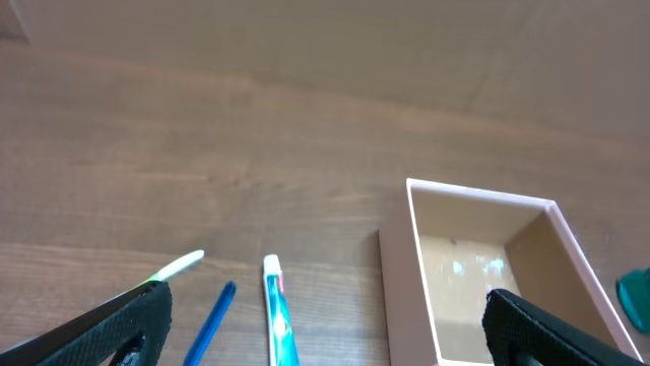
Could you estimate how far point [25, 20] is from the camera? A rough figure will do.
21 inches.
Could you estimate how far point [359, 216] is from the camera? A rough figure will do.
18 inches.
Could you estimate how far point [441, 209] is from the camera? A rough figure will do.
16 inches.
